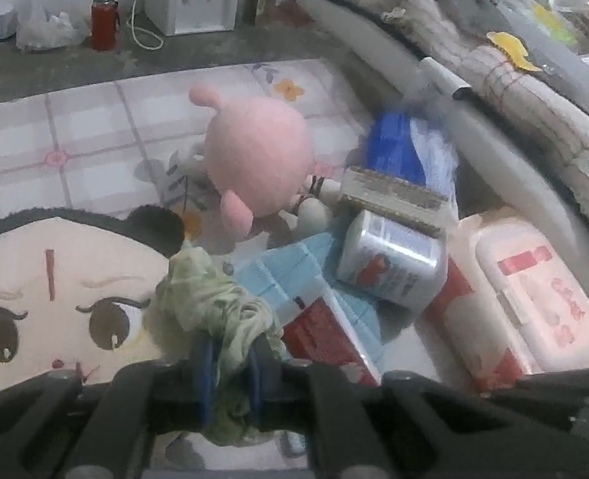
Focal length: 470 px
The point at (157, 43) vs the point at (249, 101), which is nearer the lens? The point at (249, 101)
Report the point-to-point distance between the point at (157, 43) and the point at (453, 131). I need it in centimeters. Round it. About 124 centimeters
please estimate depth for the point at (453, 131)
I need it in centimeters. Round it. About 41 centimeters
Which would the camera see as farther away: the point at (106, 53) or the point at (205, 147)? The point at (106, 53)
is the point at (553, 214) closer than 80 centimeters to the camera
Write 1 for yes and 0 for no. 1
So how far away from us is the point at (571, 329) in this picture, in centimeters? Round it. About 28 centimeters
